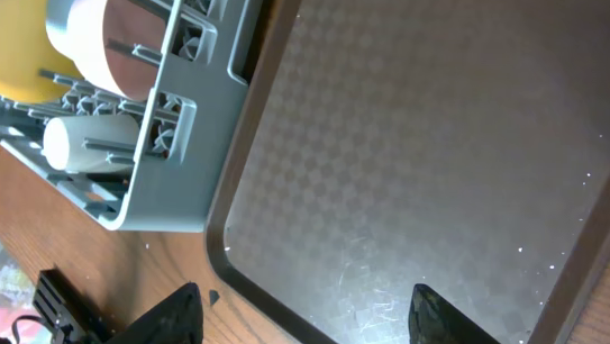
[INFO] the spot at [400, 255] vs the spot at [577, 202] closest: the spot at [577, 202]
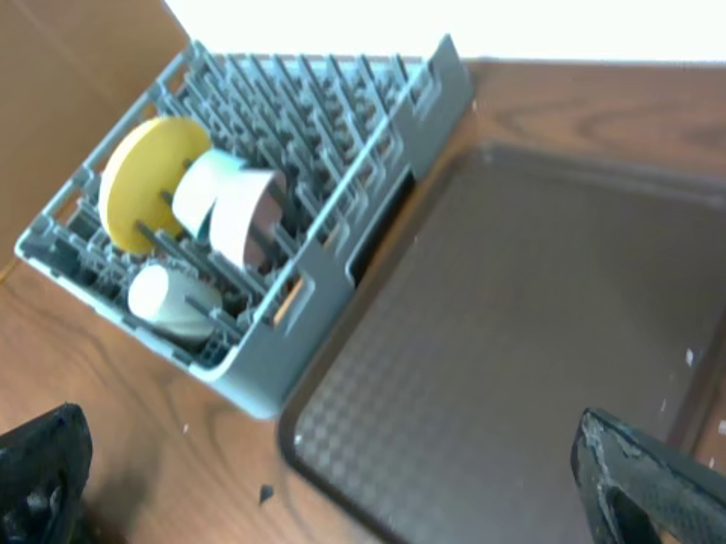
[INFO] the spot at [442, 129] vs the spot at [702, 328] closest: the spot at [702, 328]
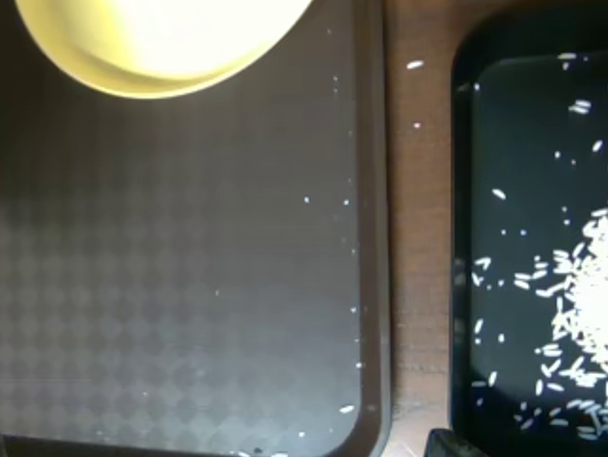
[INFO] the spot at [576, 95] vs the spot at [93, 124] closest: the spot at [576, 95]
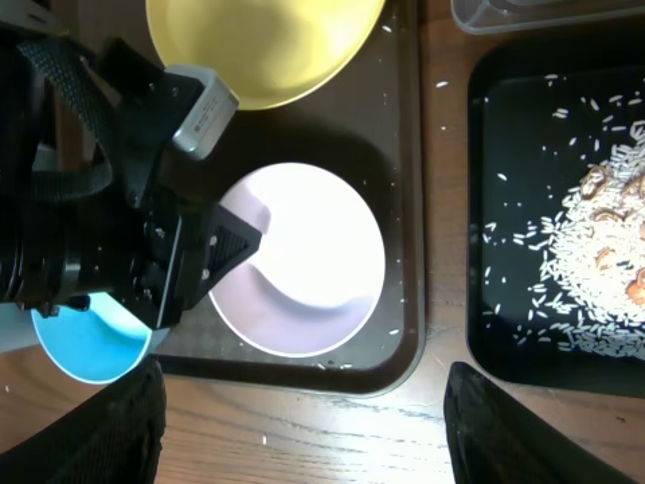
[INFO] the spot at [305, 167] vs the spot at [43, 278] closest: the spot at [43, 278]
